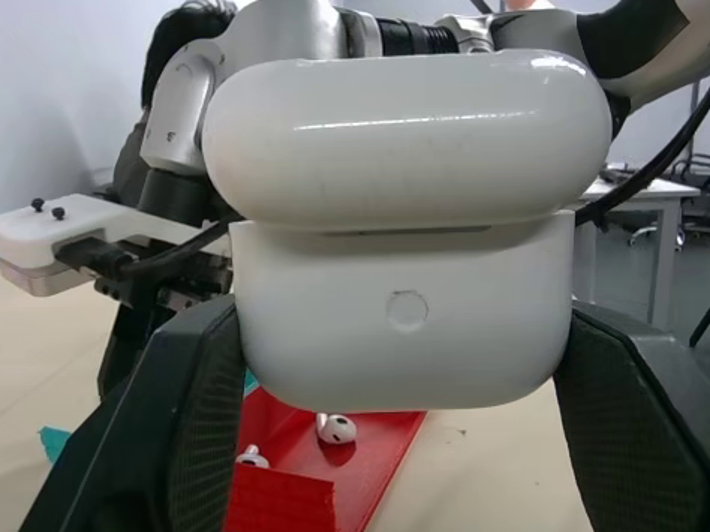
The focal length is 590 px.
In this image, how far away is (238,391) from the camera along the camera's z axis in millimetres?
90

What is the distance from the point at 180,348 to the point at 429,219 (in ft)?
0.12

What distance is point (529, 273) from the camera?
83 mm

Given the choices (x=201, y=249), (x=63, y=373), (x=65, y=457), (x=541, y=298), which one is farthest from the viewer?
(x=63, y=373)

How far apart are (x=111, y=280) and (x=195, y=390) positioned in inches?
7.30

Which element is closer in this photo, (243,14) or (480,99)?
(480,99)

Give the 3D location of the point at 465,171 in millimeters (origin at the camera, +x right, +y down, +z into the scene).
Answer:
(13, -12, 73)

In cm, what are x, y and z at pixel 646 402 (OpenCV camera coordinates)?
(3.3, 1.6, 6.7)

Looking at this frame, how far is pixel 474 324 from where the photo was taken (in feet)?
0.27

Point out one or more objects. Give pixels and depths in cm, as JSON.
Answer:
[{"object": "red tray", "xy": [316, 493], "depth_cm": 22.4}, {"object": "white case", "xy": [396, 231], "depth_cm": 8.3}]

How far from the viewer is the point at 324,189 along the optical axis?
75 mm

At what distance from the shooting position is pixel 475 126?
0.07 metres

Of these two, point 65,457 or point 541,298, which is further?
point 541,298

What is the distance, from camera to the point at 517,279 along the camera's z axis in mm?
83

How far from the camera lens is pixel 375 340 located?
85 mm

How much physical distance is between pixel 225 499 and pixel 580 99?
0.07 m

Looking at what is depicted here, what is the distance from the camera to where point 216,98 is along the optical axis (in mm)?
80
